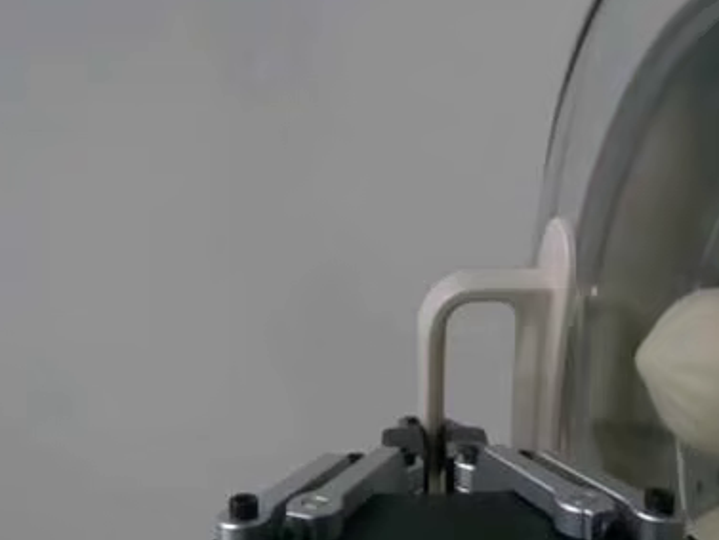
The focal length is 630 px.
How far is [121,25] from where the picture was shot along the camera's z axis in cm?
53.2

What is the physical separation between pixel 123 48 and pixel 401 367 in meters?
0.36

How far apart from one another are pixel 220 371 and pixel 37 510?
0.24 meters

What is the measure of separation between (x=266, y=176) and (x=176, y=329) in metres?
0.16

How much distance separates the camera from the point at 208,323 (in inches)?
22.69

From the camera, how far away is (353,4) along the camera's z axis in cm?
51.9

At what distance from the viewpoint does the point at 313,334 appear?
572mm

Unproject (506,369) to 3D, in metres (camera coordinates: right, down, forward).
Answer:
(0.135, 0.091, 0.564)

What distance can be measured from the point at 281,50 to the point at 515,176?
22.3 centimetres

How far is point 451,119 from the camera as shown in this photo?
0.53 m

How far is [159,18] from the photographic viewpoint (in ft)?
1.74

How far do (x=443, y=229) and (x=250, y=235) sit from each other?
0.555ft

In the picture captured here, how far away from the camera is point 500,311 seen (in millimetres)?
555

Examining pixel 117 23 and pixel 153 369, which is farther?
pixel 153 369

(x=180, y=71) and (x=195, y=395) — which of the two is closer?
(x=180, y=71)

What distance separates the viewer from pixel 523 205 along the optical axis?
53.5 centimetres

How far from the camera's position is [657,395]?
0.28 m

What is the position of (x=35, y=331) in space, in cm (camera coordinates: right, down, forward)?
(-29.5, 5.6, 58.7)

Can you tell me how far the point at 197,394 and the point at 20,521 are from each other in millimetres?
228

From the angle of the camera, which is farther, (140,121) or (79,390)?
(79,390)

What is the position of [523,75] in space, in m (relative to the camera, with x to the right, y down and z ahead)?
(0.137, -0.162, 0.518)
